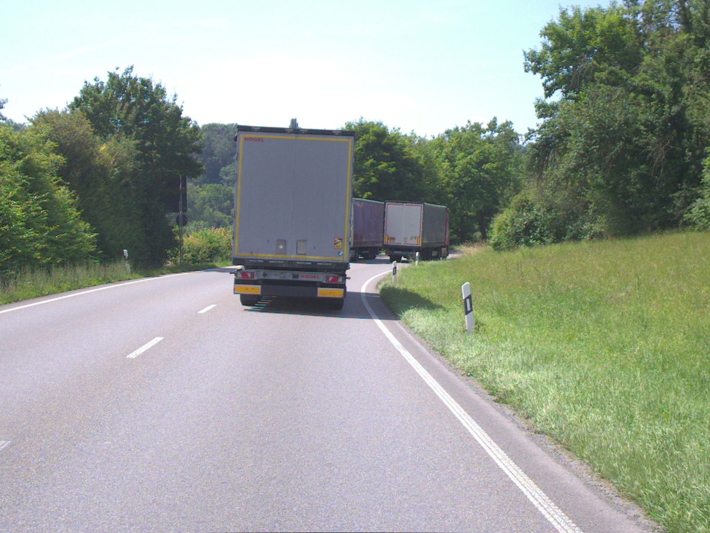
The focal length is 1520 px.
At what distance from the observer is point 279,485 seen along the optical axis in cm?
964

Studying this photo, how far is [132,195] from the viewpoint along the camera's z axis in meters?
61.1

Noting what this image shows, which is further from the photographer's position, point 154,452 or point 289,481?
point 154,452

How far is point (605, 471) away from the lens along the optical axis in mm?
10085

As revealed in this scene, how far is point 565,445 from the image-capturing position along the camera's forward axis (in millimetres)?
11669

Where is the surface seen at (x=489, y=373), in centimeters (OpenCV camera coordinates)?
(154, 122, 1745)

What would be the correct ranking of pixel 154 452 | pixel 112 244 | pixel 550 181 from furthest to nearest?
pixel 550 181
pixel 112 244
pixel 154 452

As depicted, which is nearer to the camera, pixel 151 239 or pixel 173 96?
pixel 151 239

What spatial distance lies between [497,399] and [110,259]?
37.0 metres

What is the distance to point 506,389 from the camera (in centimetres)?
1551

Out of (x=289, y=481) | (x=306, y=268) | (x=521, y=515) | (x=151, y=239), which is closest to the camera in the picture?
(x=521, y=515)

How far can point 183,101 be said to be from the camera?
221 ft

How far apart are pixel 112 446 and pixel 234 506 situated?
2753 mm

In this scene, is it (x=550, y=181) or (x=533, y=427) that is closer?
(x=533, y=427)

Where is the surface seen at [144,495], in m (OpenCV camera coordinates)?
(-1.26, 1.36, 9.08)

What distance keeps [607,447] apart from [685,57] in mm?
62081

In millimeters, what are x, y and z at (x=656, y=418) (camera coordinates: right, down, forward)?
(2301, 1148, 11642)

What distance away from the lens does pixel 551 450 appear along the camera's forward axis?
11.5 meters

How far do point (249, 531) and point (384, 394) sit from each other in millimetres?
7600

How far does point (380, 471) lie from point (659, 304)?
15.5 metres

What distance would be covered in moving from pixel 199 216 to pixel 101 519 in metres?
65.1

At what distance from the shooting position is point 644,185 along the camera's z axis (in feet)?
242

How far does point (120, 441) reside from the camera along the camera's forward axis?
1147 centimetres
